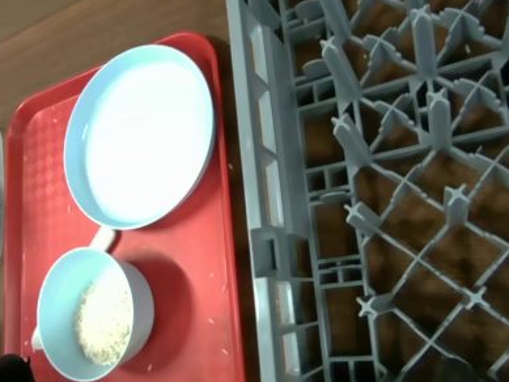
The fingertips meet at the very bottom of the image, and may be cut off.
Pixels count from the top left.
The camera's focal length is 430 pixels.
> To line the hand up with the grey rack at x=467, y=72, how far left or right, and how far up or down?
Shift 163 mm right and 44 mm up.
> how far is the hand from the red tray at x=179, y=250 at the finger tips
304 mm, roughly.
> What's the approach distance from the fingertips to the grey rack?
Looks like 238 mm.
